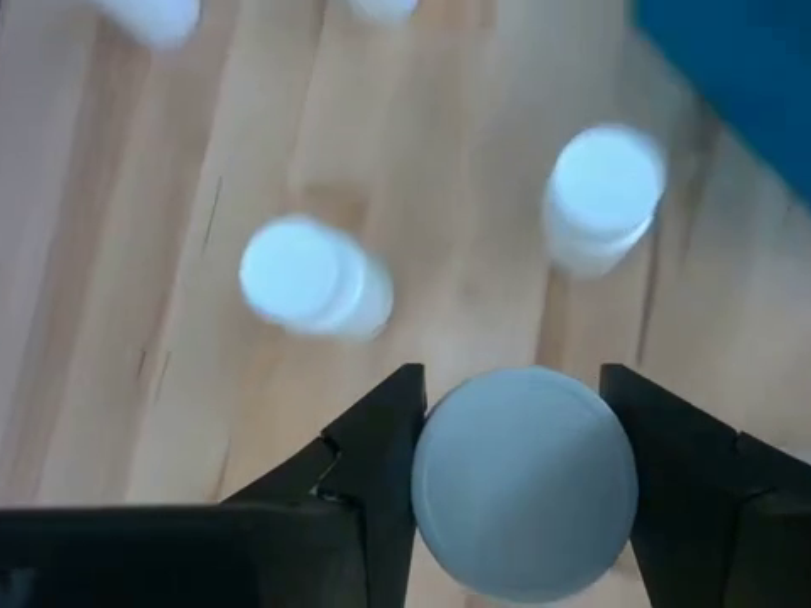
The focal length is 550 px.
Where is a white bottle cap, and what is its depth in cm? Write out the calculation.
Pixel: (526, 466)
Opposite edges: (413, 497), (635, 475)
Apparent size = √((635 - 413)² + (497 - 475)²) = 223 px
Actual size ≈ 3.3 cm
Depth = focal length × actual size / apparent size = 550 × 3.3 / 223 = 8.1 cm
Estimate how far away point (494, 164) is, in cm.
25.8
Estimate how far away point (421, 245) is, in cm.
25.7
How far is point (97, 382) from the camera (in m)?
0.26
